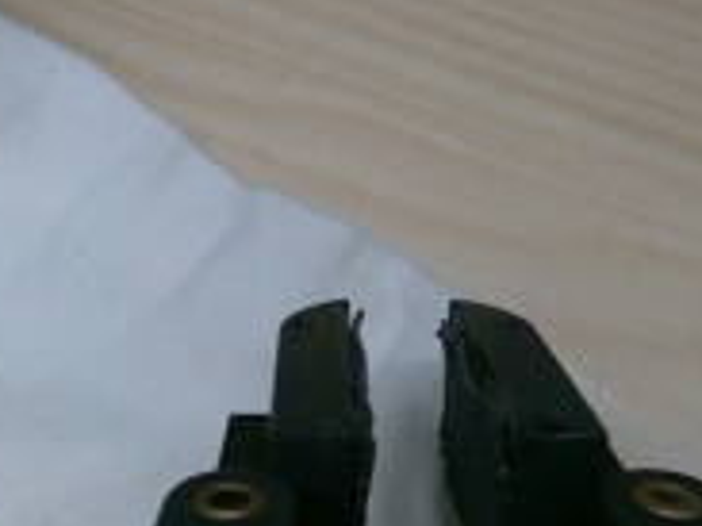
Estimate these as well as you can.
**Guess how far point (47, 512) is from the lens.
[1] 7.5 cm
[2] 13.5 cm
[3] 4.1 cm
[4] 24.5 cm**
[2] 13.5 cm

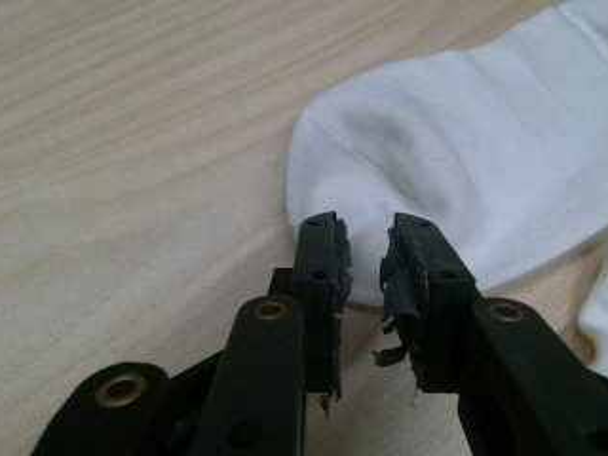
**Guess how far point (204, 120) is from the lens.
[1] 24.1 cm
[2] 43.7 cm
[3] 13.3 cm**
[3] 13.3 cm

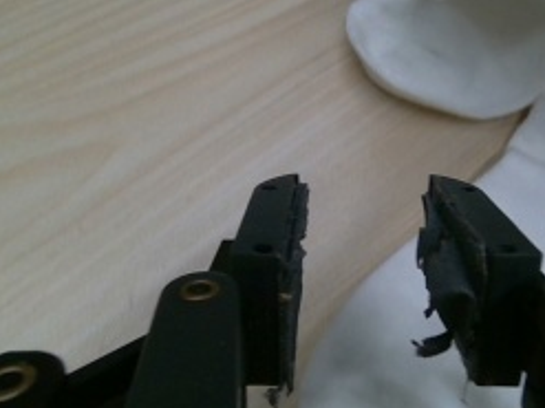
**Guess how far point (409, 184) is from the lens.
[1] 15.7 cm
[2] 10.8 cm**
[1] 15.7 cm

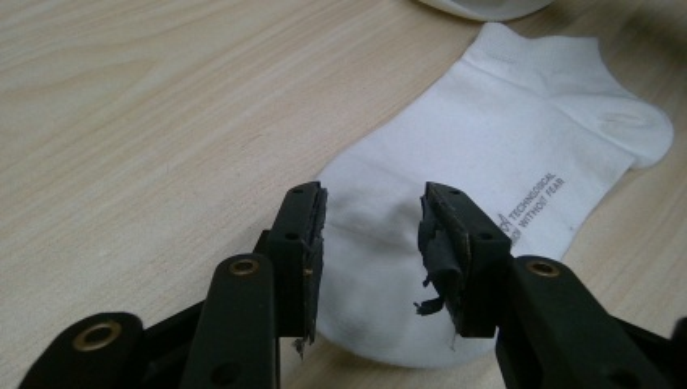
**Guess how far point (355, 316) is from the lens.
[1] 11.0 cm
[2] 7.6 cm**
[1] 11.0 cm

